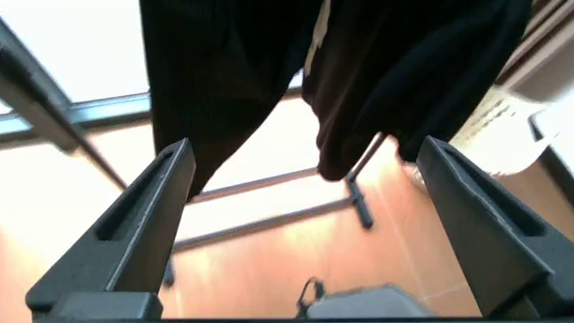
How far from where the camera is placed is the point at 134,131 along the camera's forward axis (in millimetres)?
1328

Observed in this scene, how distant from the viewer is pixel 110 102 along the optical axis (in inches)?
50.36

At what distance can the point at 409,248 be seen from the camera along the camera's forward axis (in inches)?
47.00

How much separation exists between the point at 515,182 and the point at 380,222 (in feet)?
2.004

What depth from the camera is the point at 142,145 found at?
131.3 cm

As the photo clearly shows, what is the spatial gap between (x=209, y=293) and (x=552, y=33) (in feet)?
4.805

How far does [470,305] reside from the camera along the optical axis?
1112 mm

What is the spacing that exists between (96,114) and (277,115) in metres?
0.754

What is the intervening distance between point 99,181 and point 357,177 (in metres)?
1.046

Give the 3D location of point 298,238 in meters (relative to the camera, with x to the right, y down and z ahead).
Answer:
(0.043, 0.293, 1.161)

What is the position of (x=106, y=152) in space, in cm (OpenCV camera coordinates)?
(-74.8, -3.8, 126.2)

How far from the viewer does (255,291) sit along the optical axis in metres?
1.057

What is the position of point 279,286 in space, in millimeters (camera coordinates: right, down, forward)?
(-26, 441, 1076)

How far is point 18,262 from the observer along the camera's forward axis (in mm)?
1041

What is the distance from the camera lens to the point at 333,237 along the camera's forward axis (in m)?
1.183

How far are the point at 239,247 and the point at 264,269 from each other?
12.0cm

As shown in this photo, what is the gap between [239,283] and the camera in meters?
1.064

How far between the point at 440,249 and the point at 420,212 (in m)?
0.158
